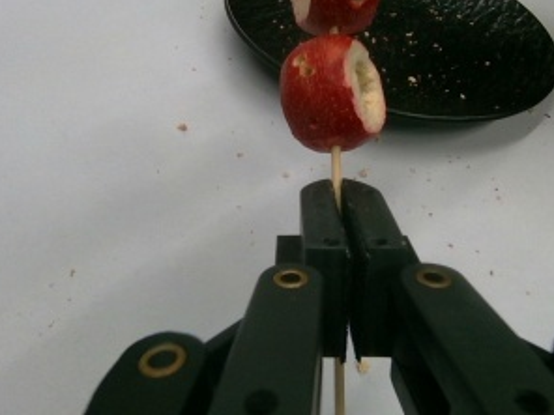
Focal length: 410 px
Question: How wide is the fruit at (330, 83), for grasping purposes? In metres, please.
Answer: 0.024 metres

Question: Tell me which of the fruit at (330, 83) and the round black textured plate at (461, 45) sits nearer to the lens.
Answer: The fruit

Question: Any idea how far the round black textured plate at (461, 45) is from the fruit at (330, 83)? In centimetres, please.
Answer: 21.2 centimetres

